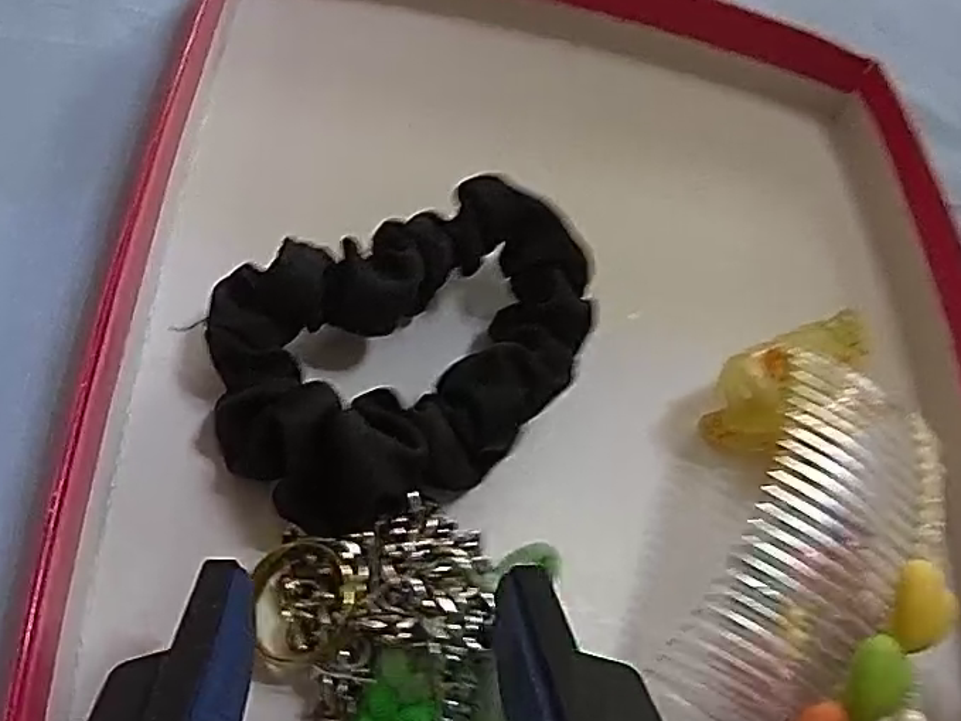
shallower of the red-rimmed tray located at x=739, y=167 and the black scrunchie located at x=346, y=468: the black scrunchie
